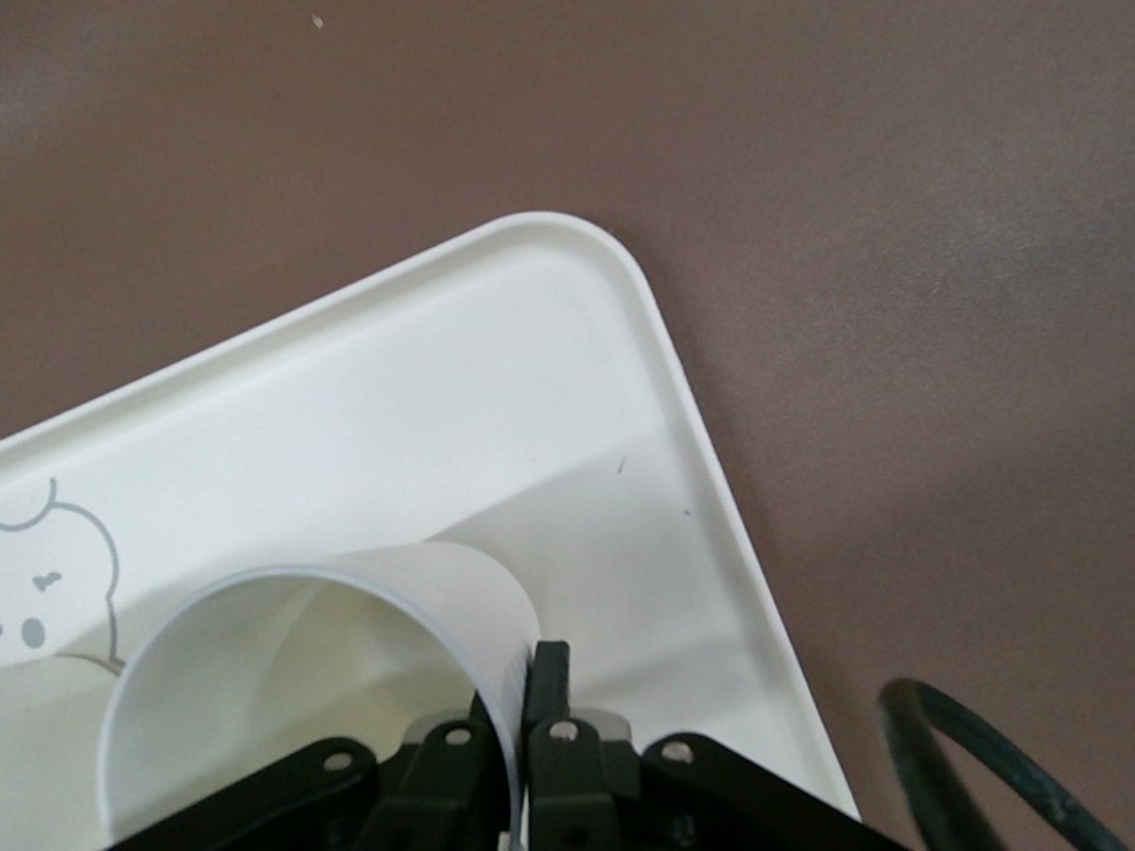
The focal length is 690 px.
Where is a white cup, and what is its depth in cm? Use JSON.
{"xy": [286, 656], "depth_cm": 17.8}
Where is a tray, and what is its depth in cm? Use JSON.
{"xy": [486, 398], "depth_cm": 20.0}
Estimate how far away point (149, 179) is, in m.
0.220
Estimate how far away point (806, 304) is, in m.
0.192
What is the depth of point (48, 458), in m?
0.218
